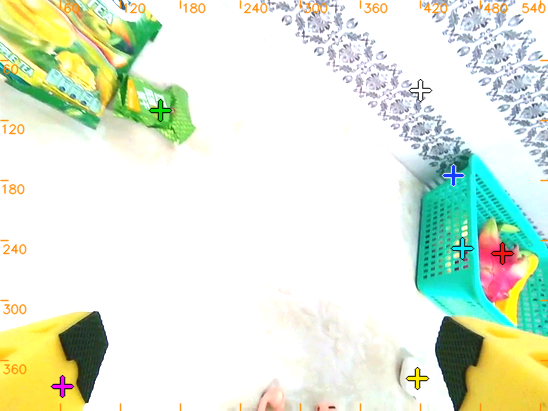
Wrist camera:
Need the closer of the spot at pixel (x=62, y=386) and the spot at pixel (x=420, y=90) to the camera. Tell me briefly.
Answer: The spot at pixel (x=62, y=386), I think.
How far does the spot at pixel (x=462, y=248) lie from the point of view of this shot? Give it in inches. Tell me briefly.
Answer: Roughly 18.7 inches.
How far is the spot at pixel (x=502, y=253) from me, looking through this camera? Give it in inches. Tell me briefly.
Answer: About 21.3 inches from the camera.
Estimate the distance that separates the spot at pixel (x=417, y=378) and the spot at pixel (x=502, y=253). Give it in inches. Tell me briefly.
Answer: Around 10.2 inches, point to point.
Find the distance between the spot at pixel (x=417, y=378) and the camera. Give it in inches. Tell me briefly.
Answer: Close to 17.2 inches.
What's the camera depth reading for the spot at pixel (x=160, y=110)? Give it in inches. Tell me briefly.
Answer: 11.9 inches, roughly.
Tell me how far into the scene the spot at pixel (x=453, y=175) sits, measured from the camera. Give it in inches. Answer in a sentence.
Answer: That's 24.2 inches.
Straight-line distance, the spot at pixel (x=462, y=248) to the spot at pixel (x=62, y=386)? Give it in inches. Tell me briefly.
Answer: Around 20.2 inches.
